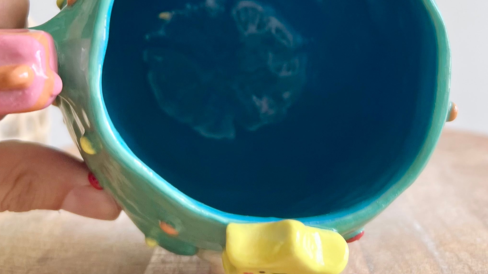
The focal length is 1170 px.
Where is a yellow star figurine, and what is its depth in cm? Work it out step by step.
Pixel: (283, 253)
Opposite edges: (223, 252), (348, 255)
Size in the image = sqrt((348 - 223)^2 + (255 - 252)^2) = 125 px
True size ≈ 3.1 cm
Depth = focal length * true size / size in the image = 1170 * 3.1 / 125 = 29.0 cm
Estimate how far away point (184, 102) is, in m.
0.403
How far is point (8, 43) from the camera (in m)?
0.303
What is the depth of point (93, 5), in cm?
31.7
